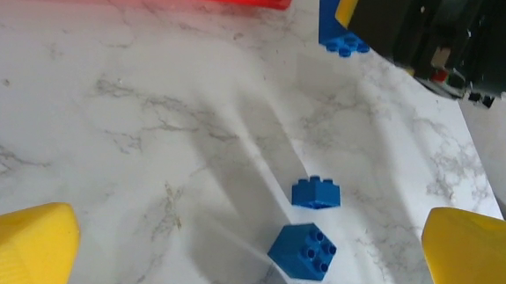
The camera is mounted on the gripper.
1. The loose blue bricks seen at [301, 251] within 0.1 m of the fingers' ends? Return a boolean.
False
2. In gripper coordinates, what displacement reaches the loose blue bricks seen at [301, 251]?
0.038 m right / 0.144 m down / 0.109 m forward
